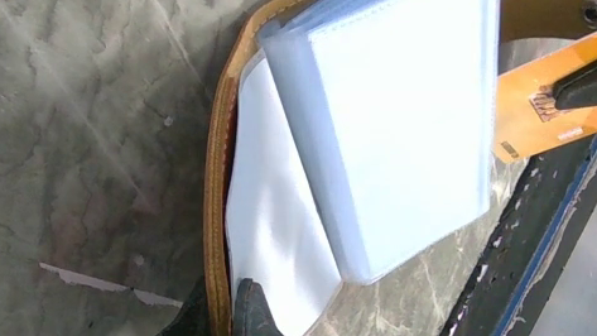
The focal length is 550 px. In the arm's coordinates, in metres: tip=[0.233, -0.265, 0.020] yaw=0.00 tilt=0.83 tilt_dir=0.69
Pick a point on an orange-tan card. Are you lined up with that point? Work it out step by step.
Orange-tan card: pixel (535, 126)
Where the gripper would land if it went straight down: (208, 275)
Error right in the image: about 0.116 m
Error up in the image: about 0.035 m
Image right, in the arm's axes = (cos(yaw), sin(yaw)) = (cos(0.00), sin(0.00)) = (1.000, 0.000)
Image up, in the arm's axes = (-sin(yaw), cos(yaw)) = (0.000, 1.000)
Move = error right * image right + error up * image up = 0.116 * (1.000, 0.000) + 0.035 * (0.000, 1.000) = (0.116, 0.035) m
Goal = tip + move = (0.233, -0.265) + (0.116, 0.035) = (0.349, -0.230) m
Length of the move = sqrt(0.116^2 + 0.035^2) = 0.121 m
Lined up (within 0.02 m)? 0.121 >= 0.02, so no
